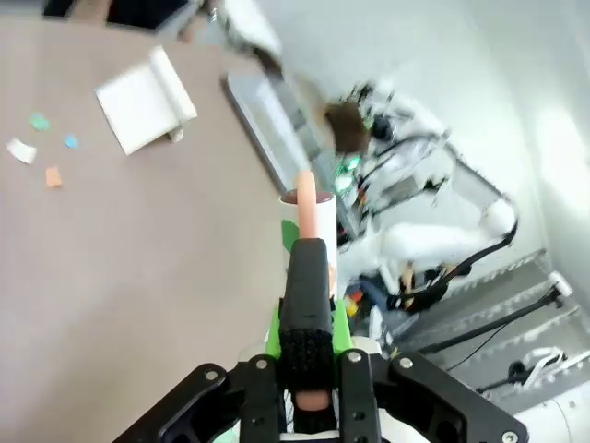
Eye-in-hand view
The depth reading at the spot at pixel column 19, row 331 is 201 millimetres.
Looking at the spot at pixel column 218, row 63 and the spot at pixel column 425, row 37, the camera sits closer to the spot at pixel column 218, row 63.
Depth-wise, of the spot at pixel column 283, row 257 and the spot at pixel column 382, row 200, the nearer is the spot at pixel column 283, row 257.
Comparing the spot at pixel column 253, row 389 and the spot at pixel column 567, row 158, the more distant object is the spot at pixel column 567, row 158.
